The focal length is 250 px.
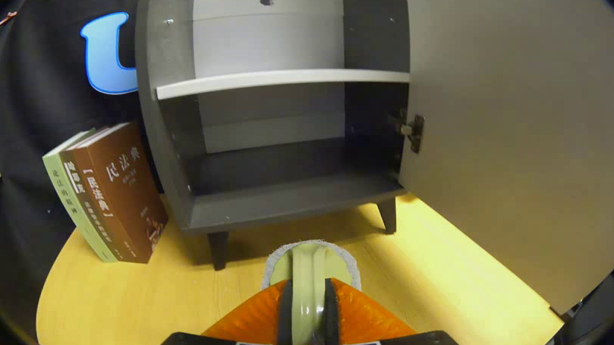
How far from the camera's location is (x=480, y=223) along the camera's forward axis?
8.83 inches

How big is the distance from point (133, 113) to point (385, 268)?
75.2 cm

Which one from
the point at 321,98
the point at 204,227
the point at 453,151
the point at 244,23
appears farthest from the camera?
the point at 321,98

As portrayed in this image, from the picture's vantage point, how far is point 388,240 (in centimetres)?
42.4

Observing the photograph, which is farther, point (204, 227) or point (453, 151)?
point (204, 227)

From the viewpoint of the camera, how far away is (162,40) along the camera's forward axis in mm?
232

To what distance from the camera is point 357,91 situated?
49.3 centimetres

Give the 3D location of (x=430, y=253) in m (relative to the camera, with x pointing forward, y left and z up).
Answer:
(0.379, -0.225, -0.170)

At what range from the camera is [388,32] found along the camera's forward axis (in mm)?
335

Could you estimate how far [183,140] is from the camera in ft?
1.11

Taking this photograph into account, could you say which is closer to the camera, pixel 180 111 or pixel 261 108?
pixel 180 111

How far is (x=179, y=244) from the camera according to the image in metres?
0.43

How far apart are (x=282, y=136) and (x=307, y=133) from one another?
0.196 feet

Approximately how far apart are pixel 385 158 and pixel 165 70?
1.301 ft

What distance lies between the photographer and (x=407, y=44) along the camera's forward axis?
0.977 ft

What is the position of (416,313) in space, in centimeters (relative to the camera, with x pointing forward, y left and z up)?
(27.1, -15.9, -23.5)

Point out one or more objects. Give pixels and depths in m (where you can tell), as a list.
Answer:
- wooden table [142,294]: 0.295 m
- cabinet [168,82]

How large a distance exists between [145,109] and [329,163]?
0.33 m
